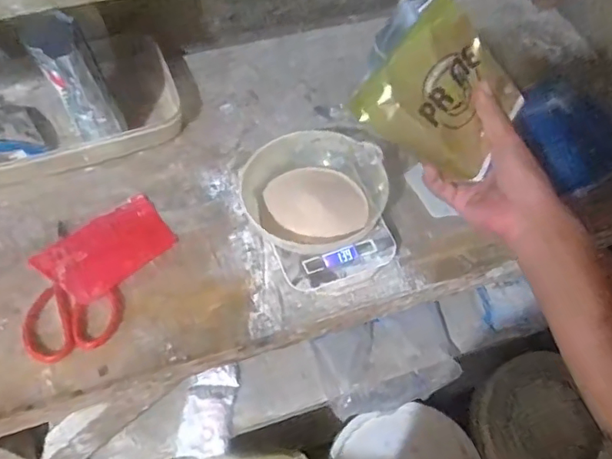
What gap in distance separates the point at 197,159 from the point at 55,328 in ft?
0.933

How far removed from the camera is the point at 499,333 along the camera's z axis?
0.959 meters

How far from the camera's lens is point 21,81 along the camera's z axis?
0.858 m

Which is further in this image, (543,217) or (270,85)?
(270,85)

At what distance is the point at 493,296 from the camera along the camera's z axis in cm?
94.6

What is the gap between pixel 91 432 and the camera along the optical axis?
2.439ft

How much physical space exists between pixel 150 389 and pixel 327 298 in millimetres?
236

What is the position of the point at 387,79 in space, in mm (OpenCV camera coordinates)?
(70, -127, 461)

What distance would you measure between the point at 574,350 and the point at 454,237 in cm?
26.9

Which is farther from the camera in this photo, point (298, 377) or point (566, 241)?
point (298, 377)

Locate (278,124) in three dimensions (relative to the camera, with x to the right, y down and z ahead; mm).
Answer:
(-39, -156, 819)

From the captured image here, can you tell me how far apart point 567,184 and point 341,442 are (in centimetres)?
64.9

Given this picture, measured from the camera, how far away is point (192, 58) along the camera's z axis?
876 mm

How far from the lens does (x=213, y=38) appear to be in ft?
2.910

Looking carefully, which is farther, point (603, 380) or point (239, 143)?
point (239, 143)

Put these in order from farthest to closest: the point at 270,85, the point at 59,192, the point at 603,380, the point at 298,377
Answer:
the point at 298,377, the point at 270,85, the point at 59,192, the point at 603,380

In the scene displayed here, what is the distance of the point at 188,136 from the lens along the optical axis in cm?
81.2

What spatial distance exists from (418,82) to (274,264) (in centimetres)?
30.5

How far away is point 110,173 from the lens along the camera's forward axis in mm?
774

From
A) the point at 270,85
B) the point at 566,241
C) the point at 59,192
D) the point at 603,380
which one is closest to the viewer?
the point at 603,380

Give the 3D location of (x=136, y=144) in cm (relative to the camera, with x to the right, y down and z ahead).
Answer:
(-23.1, -11.7, 77.9)

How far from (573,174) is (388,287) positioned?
339 mm

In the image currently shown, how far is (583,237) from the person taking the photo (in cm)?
44.8
